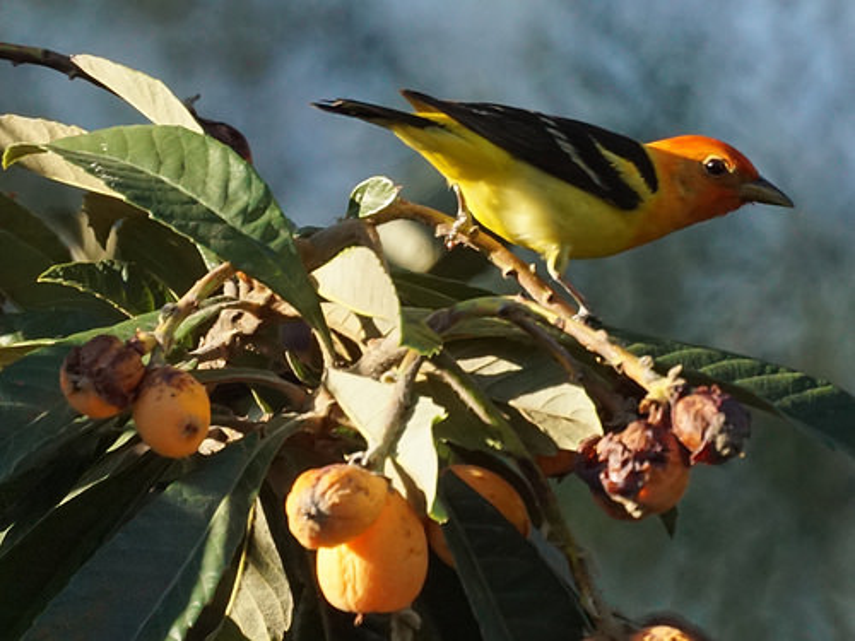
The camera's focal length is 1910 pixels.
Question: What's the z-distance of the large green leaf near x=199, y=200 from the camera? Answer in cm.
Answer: The large green leaf near x=199, y=200 sits about 67 centimeters away.

